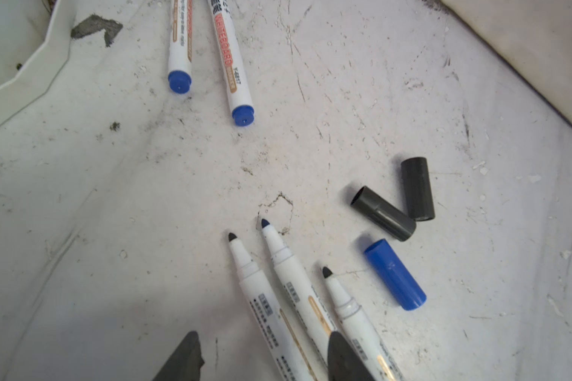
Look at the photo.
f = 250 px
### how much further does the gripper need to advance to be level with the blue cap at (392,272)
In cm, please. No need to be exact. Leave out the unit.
4

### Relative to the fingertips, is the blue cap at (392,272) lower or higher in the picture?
higher

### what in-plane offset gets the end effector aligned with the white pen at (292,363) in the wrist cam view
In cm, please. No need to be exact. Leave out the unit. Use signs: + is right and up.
[1, -3]

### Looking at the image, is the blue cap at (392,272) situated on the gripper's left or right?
right

